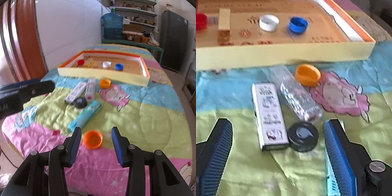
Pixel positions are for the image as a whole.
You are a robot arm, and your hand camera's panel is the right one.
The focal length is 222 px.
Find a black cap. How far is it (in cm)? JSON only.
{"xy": [303, 136], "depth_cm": 19.5}
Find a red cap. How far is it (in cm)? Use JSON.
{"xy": [197, 21], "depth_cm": 32.1}
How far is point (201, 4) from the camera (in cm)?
39.4
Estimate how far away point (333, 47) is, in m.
0.293
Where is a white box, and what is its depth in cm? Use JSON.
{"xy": [269, 107], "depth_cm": 21.8}
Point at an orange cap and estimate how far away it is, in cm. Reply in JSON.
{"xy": [307, 74], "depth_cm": 27.4}
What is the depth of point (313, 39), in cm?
35.0
